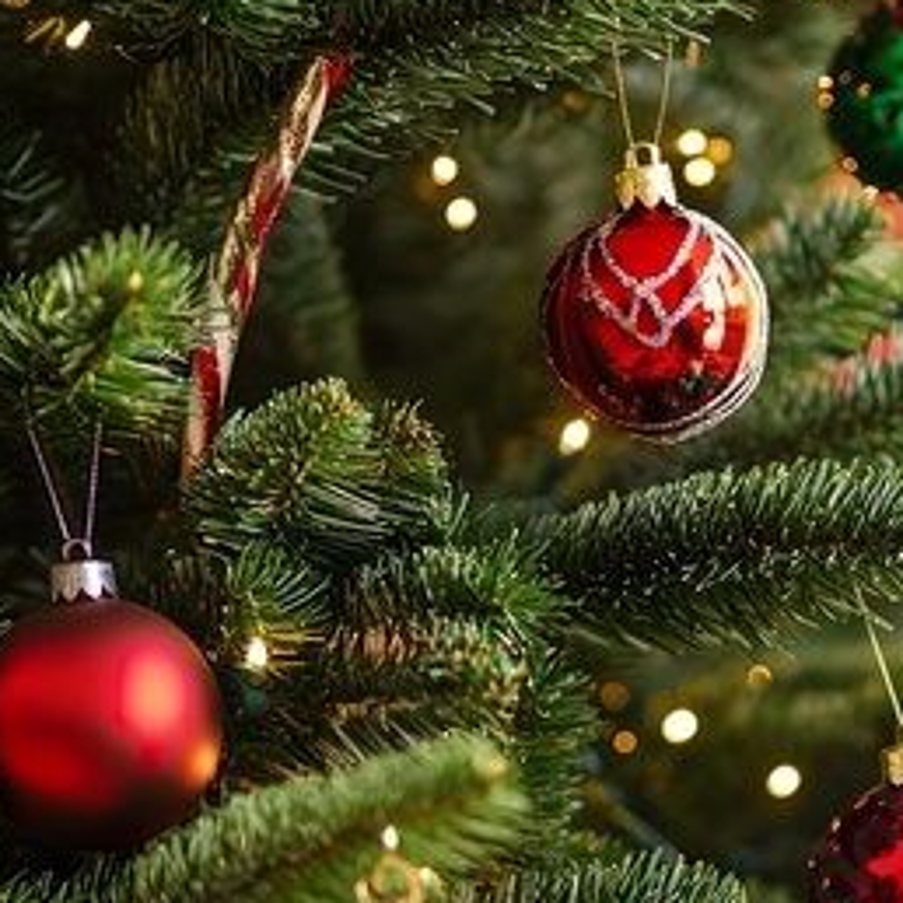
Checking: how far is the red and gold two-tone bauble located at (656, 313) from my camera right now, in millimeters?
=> 819 mm
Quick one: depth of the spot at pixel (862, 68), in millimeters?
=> 911 mm
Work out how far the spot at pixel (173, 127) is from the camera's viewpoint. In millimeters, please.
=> 839 mm
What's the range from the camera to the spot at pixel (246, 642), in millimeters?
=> 795 mm
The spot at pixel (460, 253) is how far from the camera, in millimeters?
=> 1068 mm
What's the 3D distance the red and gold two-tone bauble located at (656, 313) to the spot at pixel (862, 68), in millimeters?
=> 132 mm
